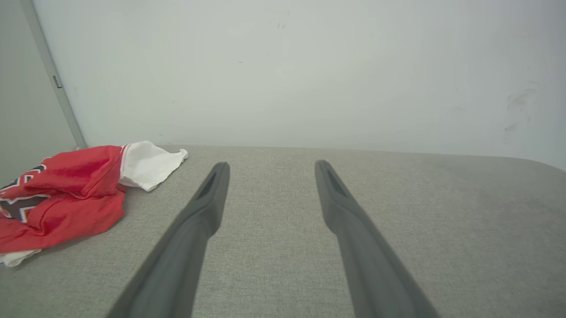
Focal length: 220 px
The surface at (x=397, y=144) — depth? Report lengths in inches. 27.6in
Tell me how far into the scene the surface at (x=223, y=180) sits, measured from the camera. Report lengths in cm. 9.3cm
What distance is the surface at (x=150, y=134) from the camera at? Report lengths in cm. 71.0cm
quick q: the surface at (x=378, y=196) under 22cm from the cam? No
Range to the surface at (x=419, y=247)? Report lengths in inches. 9.8in
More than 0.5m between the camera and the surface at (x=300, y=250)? No
